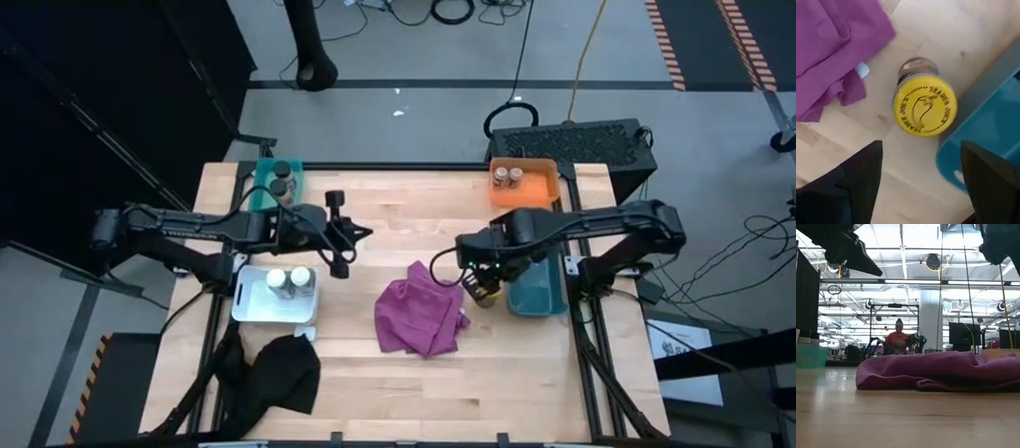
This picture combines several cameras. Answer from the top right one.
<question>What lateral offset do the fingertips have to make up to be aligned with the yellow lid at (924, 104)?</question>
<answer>5 millimeters to the right</answer>
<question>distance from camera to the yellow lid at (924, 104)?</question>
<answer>approximately 150 millimeters</answer>
